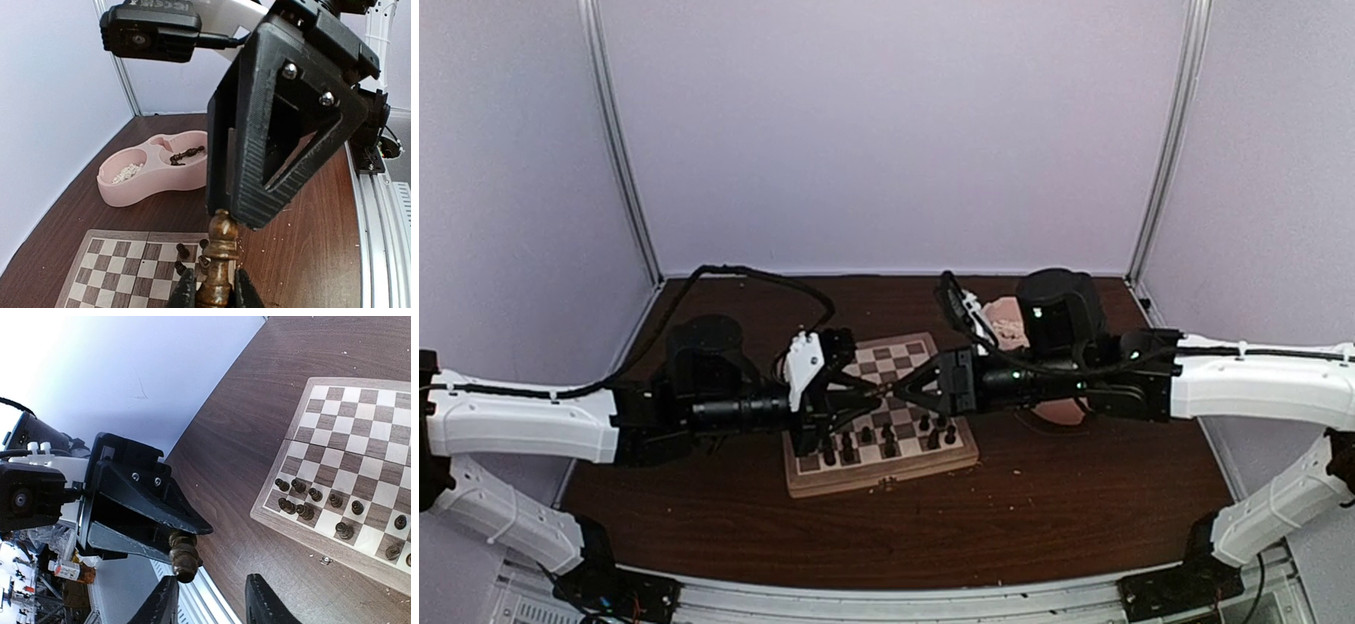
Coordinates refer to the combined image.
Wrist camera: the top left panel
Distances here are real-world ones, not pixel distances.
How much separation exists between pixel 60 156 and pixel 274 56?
0.677 metres

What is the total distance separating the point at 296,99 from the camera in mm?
96

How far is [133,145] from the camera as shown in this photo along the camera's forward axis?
2.174 ft

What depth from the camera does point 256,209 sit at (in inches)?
3.31

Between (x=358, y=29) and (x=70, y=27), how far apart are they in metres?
0.851

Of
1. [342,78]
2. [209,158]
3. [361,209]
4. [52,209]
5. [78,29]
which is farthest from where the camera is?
[78,29]

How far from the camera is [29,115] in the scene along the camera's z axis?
482 millimetres

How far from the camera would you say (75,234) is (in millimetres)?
420

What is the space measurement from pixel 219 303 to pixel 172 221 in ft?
1.136

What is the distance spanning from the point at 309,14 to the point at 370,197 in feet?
1.276

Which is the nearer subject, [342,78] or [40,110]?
[342,78]

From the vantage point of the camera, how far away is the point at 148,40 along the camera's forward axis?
110 mm

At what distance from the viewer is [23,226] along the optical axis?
453 millimetres

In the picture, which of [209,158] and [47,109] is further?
[47,109]

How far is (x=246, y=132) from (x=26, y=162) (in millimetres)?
628

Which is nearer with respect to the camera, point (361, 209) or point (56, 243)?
point (361, 209)

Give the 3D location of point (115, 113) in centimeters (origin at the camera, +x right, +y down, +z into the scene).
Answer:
(-33.3, -15.1, 79.2)

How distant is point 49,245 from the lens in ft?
1.327

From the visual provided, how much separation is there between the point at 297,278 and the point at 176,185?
293 millimetres

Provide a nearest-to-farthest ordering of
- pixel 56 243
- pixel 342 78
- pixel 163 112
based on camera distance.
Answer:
pixel 342 78
pixel 56 243
pixel 163 112

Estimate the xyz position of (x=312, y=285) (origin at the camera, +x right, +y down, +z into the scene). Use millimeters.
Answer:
(146, 181, 256)

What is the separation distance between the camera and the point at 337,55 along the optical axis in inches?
3.43

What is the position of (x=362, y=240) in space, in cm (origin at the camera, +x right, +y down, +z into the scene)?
(24.6, 13.5, 28.2)
